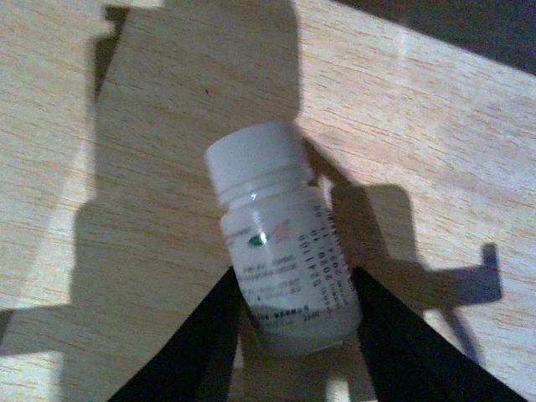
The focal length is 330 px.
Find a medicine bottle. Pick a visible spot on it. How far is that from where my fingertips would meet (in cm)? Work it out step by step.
Where the fingertips would meet: pixel (294, 279), depth ≈ 10.0 cm
Medicine bottle: pixel (280, 252), depth ≈ 8.0 cm
Ahead = object depth - fingertip depth = 8.0 - 10.0 = -2.0 cm
Right of the fingertips ≈ -0.5 cm
Down from the fingertips ≈ -1.1 cm
Distance = √(ahead² + right² + down²) = √((-2.0)² + (-0.5)² + (-1.1)²) = 2.3 cm
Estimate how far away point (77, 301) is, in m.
0.098
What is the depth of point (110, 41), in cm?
10.7
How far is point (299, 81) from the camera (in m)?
0.113
